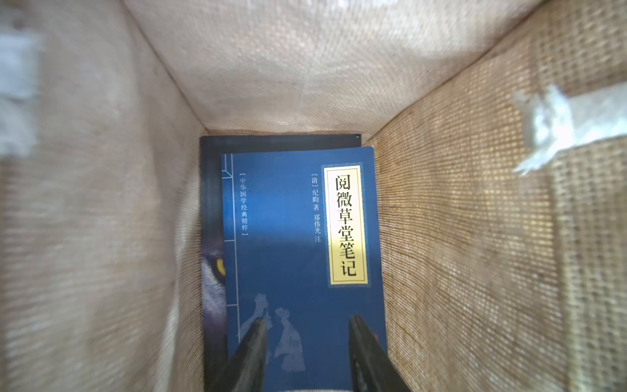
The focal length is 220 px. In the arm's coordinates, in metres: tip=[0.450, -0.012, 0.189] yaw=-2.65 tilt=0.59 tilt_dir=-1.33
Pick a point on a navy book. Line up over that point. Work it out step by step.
Navy book: at (291, 255)
Going straight down, the gripper lands at: (290, 277)
Gap right in the picture ≈ 0.001 m
Gap up in the picture ≈ 0.017 m
Picture right, in the arm's axes = (cos(yaw), sin(yaw)) = (cos(-2.65), sin(-2.65)) = (-0.882, -0.472)
Picture up, in the arm's axes = (-sin(yaw), cos(yaw)) = (0.472, -0.882)
Move = gap right * picture right + gap up * picture up = 0.001 * (-0.882, -0.472) + 0.017 * (0.472, -0.882) = (0.007, -0.015) m
Target = tip + move = (0.450, -0.012) + (0.007, -0.015) = (0.457, -0.027) m
Distance to move = sqrt(0.007^2 + (-0.015)^2) = 0.017 m
Lined up before moving (within 0.02 m)? 0.017 < 0.02, so yes
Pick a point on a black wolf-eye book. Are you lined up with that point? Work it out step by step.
Black wolf-eye book: at (214, 271)
Going straight down, the gripper lands at: (290, 277)
Gap right in the picture ≈ -0.063 m
Gap up in the picture ≈ 0.004 m
Picture right, in the arm's axes = (cos(yaw), sin(yaw)) = (cos(-2.65), sin(-2.65)) = (-0.882, -0.472)
Picture up, in the arm's axes = (-sin(yaw), cos(yaw)) = (0.472, -0.882)
Move = gap right * picture right + gap up * picture up = -0.063 * (-0.882, -0.472) + 0.004 * (0.472, -0.882) = (0.057, 0.026) m
Target = tip + move = (0.450, -0.012) + (0.057, 0.026) = (0.507, 0.014) m
Distance to move = sqrt(0.057^2 + 0.026^2) = 0.063 m
Lined up (within 0.02 m)? 0.063 >= 0.02, so no
